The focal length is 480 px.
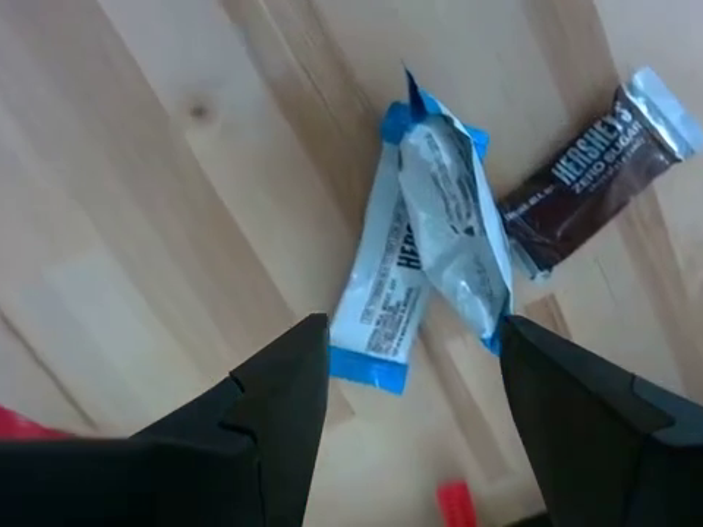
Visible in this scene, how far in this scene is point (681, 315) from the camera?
6.58 inches

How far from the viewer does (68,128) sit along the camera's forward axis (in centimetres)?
15.7

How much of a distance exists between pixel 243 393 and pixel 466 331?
118 mm

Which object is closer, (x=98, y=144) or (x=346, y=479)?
(x=98, y=144)

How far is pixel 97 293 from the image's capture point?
0.176 metres

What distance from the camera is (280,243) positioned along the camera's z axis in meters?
0.166

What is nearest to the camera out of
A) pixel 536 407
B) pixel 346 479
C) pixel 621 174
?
pixel 536 407

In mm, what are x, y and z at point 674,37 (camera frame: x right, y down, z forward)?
(99, -69, 138)

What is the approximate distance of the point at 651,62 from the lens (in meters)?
0.140

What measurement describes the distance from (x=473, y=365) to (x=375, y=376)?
4.0cm

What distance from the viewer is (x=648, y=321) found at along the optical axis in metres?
0.169

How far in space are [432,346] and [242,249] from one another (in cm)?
7.7

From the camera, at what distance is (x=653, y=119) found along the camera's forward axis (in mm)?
138

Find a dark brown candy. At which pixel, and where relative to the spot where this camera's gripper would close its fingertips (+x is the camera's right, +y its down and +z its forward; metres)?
[593,154], offset (0.056, -0.052, 0.032)

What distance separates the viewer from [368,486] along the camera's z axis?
0.199 metres

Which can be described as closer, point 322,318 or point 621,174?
point 322,318

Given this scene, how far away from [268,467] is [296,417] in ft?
0.043

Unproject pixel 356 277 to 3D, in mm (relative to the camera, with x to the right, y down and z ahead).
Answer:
(2, 4, 156)
